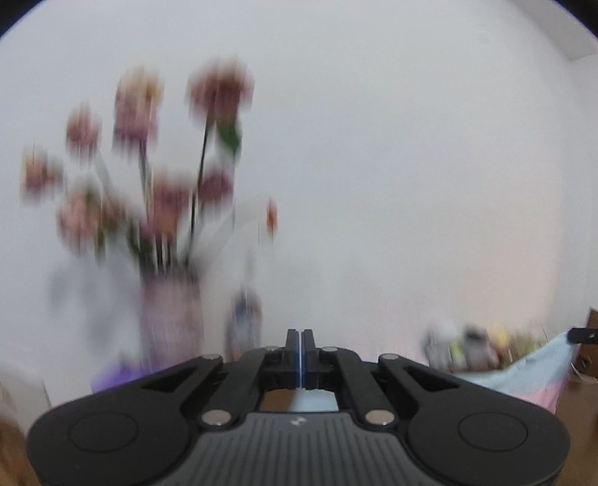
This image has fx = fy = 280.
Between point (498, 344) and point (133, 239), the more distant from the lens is point (498, 344).
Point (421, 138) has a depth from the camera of 62 cm.
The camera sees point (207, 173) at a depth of 39 cm.
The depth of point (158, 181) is 33 cm.
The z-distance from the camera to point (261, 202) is 58 cm.
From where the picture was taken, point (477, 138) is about 65 cm away.
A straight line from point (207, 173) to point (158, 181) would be 8 cm long.
